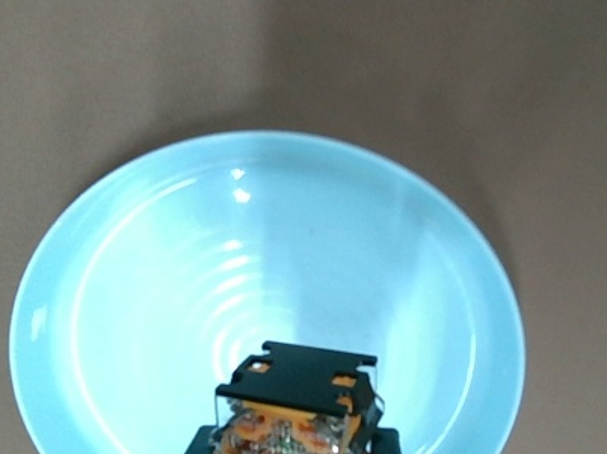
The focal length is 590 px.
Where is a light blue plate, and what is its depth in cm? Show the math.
Pixel: (218, 245)
Edges: (11, 329), (516, 306)
Span in pixels = √((516 − 11)² + (329 − 306)²) = 506 px
True span ≈ 17.5 cm
Depth = focal length × true span ÷ span in pixels = 590 × 17.5 ÷ 506 = 20.4 cm
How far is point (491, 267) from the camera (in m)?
0.199
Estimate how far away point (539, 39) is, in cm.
18.8
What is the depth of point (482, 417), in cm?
22.4
